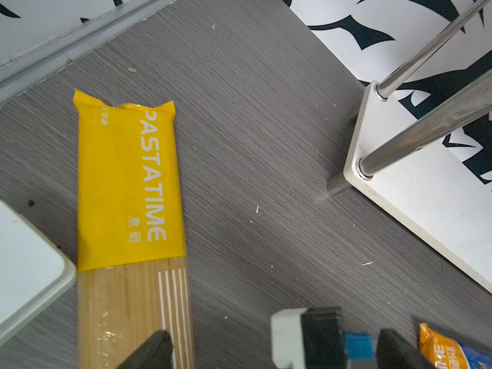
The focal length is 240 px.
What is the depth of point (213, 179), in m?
0.28
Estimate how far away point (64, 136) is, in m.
0.23
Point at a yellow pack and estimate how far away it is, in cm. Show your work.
Location: (128, 208)
Edges: (127, 104), (131, 262)
Size in pixels = √((131 - 127)² + (262 - 104)²) = 158 px
True size ≈ 14.6 cm
Distance = focal length × true size / size in pixels = 240 × 14.6 / 158 = 22.2 cm
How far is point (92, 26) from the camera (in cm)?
29.6
